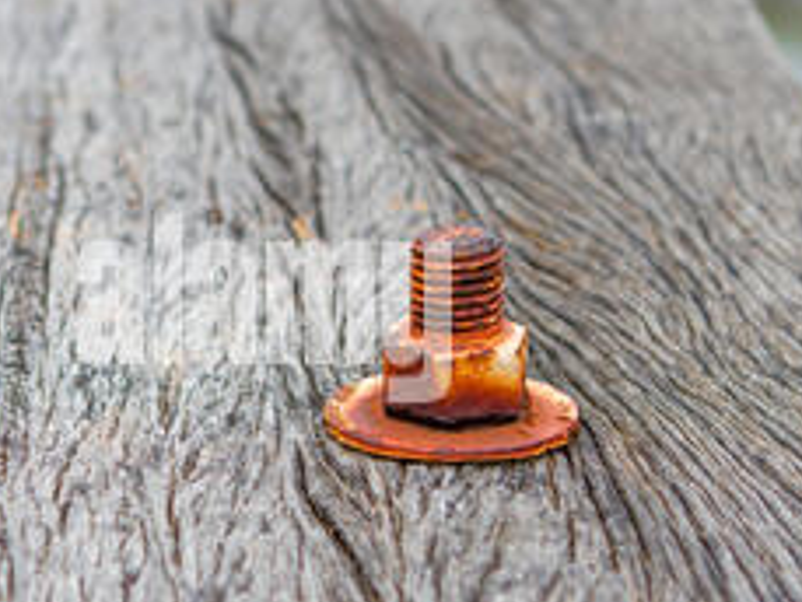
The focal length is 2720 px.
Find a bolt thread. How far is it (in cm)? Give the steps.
Location: (457, 281)
Edges: (457, 225), (457, 334)
Apparent span = 334 − 225 = 109 px
Physical span ≈ 1.9 cm
Distance from the camera = focal length × physical span ÷ apparent span = 2720 × 1.9 ÷ 109 = 47.4 cm
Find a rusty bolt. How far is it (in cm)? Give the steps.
Location: (453, 365)
Edges: (443, 460), (471, 225)
Apparent span = √((471 − 443)² + (460 − 225)²) = 237 px
Physical span ≈ 4.2 cm
Distance from the camera = focal length × physical span ÷ apparent span = 2720 × 4.2 ÷ 237 = 48.2 cm
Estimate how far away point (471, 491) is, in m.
0.470
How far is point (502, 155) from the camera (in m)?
0.617
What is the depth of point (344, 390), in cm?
50.3
